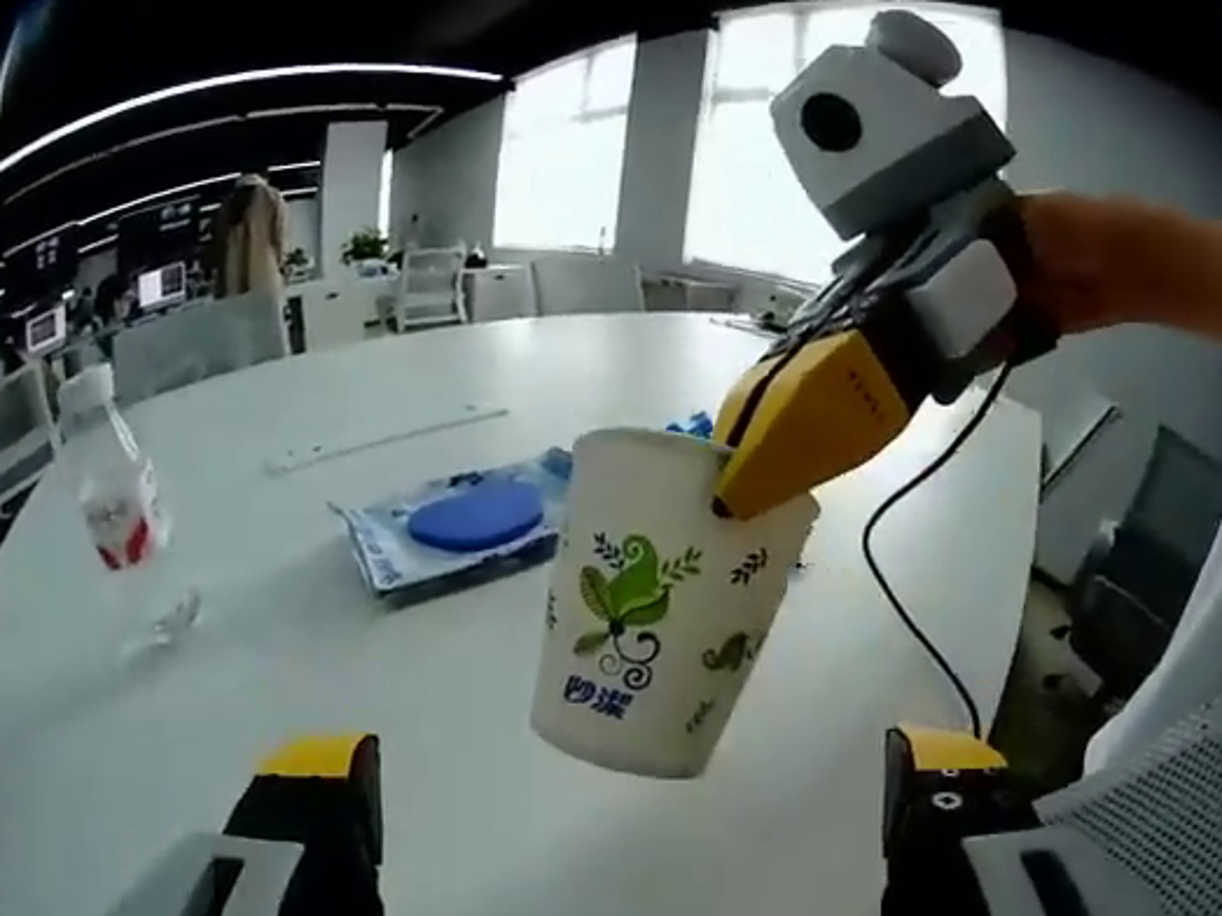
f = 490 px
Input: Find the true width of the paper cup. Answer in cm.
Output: about 5.7 centimetres
